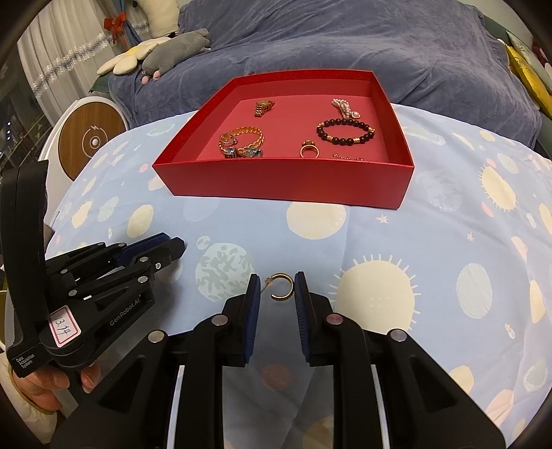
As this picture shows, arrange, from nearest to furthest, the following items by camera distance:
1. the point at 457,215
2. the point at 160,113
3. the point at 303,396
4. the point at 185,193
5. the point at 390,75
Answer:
1. the point at 303,396
2. the point at 457,215
3. the point at 185,193
4. the point at 390,75
5. the point at 160,113

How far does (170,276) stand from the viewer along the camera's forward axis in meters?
0.17

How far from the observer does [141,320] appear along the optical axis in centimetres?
14.8

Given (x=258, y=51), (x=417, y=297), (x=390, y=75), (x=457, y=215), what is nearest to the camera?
(x=417, y=297)

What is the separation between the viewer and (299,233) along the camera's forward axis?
17.1 cm

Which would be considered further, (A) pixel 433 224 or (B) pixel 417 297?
(A) pixel 433 224

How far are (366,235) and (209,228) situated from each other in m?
0.14

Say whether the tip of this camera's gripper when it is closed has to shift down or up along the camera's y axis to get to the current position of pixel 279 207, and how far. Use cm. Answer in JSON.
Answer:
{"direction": "up", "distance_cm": 5.2}

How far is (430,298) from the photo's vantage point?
119 millimetres

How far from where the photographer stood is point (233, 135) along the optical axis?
10.54 inches

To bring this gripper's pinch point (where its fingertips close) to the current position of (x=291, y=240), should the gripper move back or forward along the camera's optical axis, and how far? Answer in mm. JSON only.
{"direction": "forward", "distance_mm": 40}

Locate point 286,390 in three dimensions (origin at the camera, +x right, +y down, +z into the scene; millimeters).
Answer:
(7, 107, 107)

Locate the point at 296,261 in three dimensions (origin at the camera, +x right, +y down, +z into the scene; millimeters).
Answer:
(15, 28, 158)

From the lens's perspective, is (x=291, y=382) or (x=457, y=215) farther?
(x=457, y=215)

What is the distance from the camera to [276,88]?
0.31 m

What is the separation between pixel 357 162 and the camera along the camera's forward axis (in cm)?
13.5

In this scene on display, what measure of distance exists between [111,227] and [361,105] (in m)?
0.40

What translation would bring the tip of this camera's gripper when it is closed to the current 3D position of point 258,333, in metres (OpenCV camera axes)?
(-0.013, 0.038, 0.003)

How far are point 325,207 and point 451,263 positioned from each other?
0.12m

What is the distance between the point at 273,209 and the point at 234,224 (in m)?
0.04

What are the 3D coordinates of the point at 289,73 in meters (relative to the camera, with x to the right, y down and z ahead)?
(0.022, -0.247, 0.284)

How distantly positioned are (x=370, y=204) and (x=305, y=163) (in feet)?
0.22

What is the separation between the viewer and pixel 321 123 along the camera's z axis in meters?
0.24

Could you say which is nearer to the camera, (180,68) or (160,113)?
(180,68)

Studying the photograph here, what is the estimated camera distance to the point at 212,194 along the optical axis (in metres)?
0.21

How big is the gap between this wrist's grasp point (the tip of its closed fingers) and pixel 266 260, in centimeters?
3.6

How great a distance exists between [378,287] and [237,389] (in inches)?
4.80
